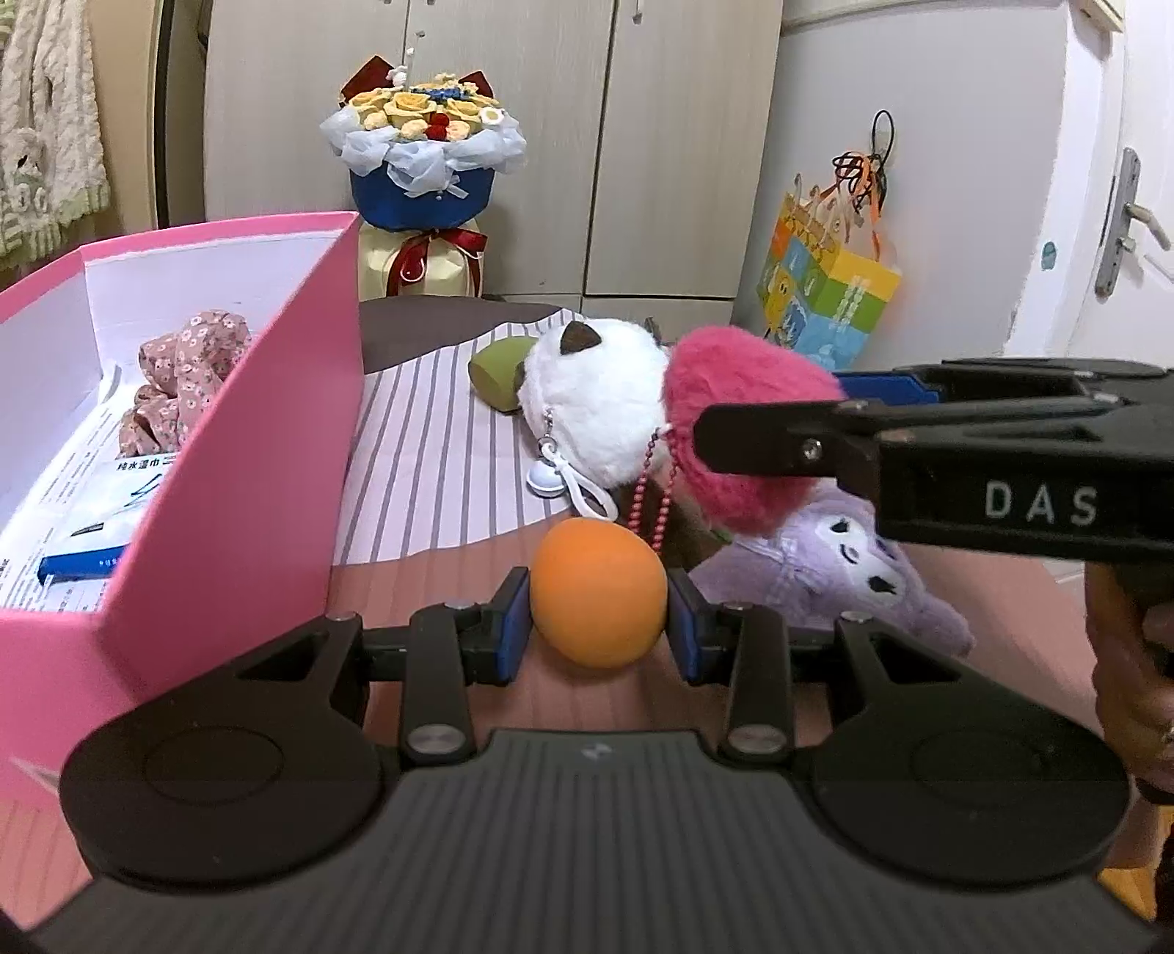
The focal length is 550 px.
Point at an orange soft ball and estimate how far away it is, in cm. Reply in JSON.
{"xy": [596, 581], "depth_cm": 13.1}
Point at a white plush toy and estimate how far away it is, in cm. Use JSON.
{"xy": [593, 376], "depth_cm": 24.0}
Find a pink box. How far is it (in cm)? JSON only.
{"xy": [226, 564], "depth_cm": 9.0}
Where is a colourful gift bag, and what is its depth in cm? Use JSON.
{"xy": [825, 296], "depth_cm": 67.4}
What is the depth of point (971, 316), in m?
0.553
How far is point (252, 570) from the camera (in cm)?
10.6
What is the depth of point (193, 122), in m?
0.739
